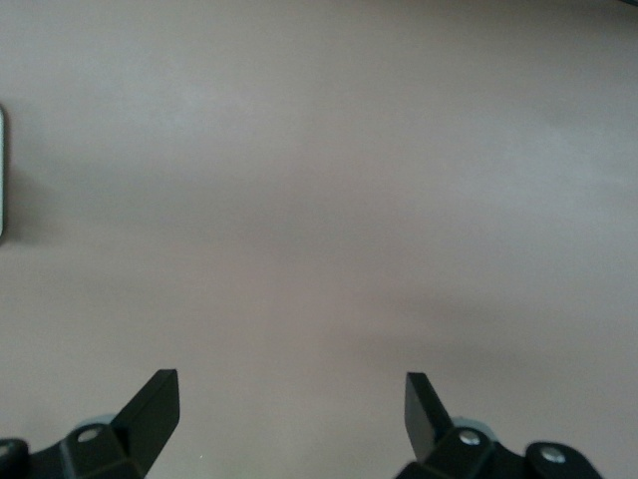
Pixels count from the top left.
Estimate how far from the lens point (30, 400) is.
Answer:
~0.613 m
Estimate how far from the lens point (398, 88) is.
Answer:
~0.540 m
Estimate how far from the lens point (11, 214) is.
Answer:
~0.563 m
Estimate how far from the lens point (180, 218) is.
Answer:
~0.567 m
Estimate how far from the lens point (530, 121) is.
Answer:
~0.548 m
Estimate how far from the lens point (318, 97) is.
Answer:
~0.541 m
